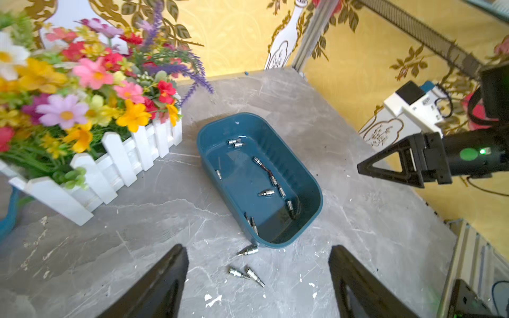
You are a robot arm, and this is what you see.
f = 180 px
1. Is the dark teal storage box at [244, 181] further left than the gripper is? Answer yes or no.
yes
2. Determine the axial distance between the fingertips and the dark teal storage box at [244, 181]. (in mm) Reply in plain English.
Roughly 242 mm.
